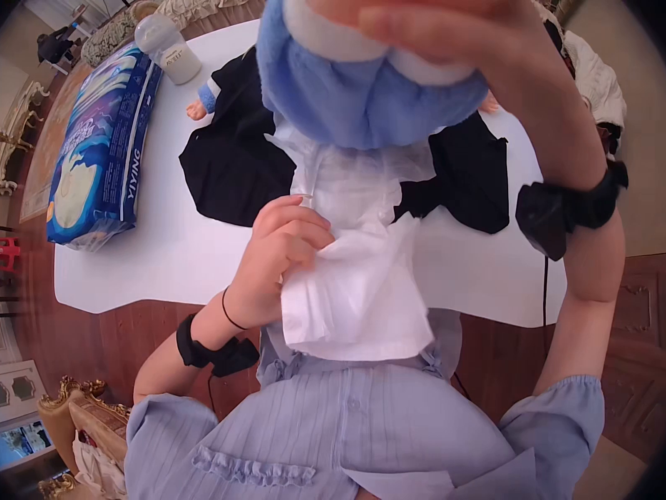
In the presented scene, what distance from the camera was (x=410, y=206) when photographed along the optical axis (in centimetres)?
28.3

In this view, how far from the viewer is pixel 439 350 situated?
15.98 inches

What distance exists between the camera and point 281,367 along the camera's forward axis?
0.376 metres

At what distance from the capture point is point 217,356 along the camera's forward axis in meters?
0.257

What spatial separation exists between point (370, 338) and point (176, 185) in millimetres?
334

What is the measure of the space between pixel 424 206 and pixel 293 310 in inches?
7.73

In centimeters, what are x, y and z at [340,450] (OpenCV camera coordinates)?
(0.9, 18.1, 17.9)

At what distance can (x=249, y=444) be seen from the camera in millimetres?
177

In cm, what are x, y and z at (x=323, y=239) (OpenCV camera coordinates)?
(-0.8, -0.8, 20.8)

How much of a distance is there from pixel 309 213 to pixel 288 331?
0.320ft

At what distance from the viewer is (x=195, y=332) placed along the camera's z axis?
23.4cm

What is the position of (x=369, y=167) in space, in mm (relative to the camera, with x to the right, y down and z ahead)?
(44, -97, 288)

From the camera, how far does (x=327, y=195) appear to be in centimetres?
27.4

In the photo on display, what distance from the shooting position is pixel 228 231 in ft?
1.017

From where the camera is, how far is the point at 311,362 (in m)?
0.368
